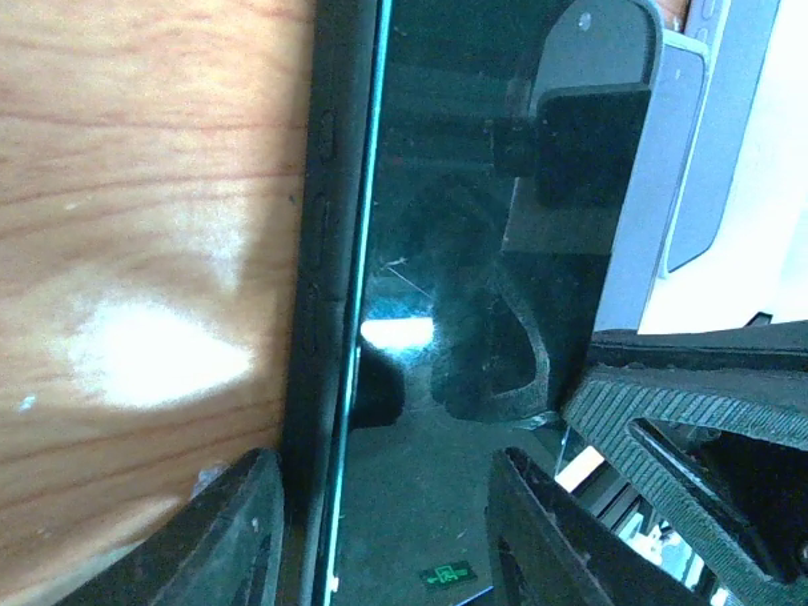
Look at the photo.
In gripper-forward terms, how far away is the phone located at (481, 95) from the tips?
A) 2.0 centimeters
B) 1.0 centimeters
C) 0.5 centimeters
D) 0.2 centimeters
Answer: A
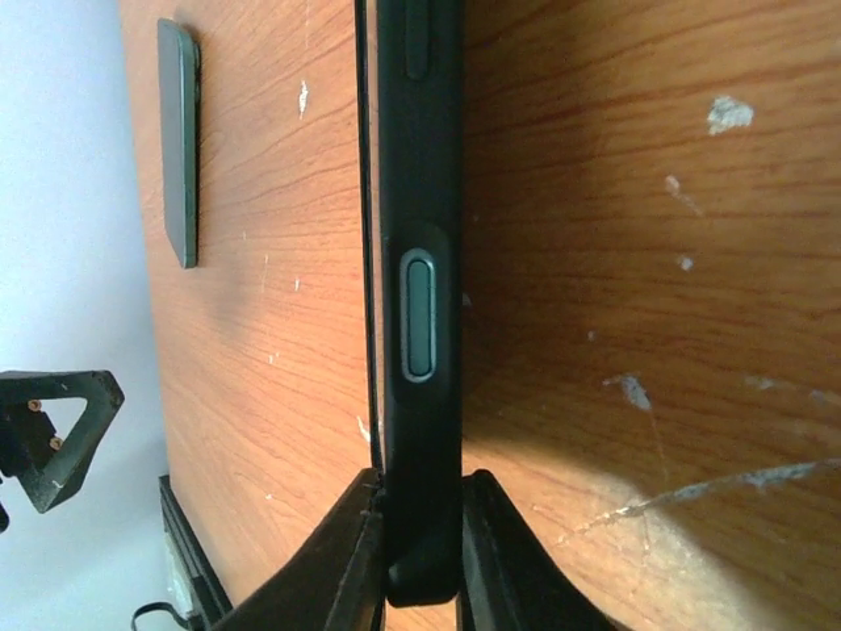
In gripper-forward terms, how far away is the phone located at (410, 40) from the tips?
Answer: 0.5 centimeters
